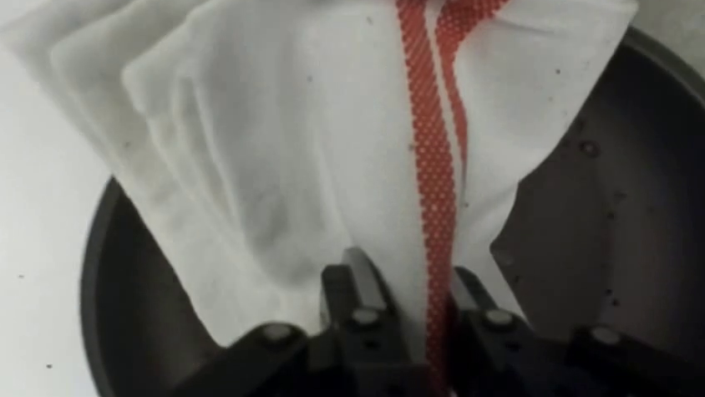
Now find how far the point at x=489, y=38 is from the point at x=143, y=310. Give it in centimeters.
22.1cm
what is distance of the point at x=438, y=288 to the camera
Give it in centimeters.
15.0cm
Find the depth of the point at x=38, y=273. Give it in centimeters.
31.5cm
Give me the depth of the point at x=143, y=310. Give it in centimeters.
30.3cm
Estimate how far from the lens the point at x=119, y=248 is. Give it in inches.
11.1in
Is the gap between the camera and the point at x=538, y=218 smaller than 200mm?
no
